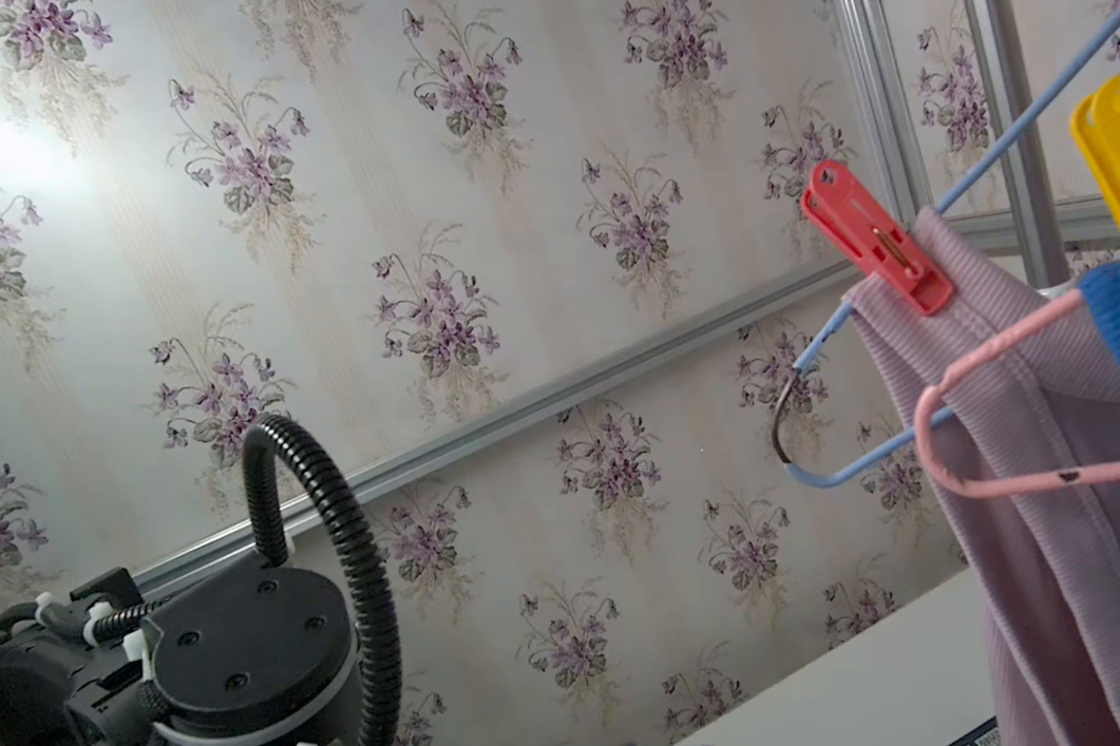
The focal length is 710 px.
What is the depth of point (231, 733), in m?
0.223
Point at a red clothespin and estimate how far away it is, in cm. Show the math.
Location: (840, 207)
Opposite edges: (811, 176), (941, 307)
Size in pixels = √((941 - 811)² + (307 - 176)²) = 185 px
Actual size ≈ 5.5 cm
Depth = focal length · actual size / size in pixels = 710 · 5.5 / 185 = 21.1 cm
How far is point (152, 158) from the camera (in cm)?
64.3
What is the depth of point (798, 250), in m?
0.845
